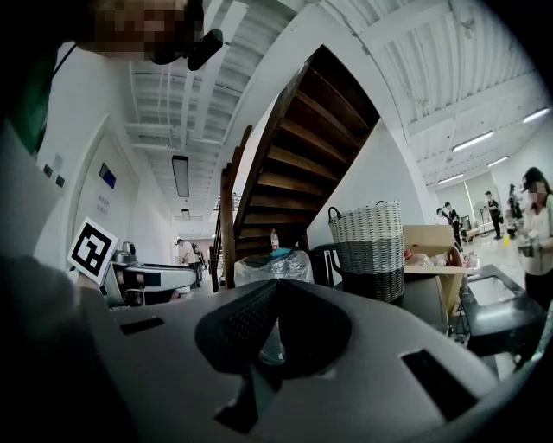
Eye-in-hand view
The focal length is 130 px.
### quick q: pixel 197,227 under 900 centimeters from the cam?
Yep.

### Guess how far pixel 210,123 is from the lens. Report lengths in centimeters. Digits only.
135.6

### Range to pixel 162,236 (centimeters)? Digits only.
315.6

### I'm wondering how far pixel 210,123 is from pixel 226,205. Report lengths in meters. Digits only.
1.139

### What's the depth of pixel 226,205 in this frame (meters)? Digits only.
1.798

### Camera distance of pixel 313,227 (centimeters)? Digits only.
237.5

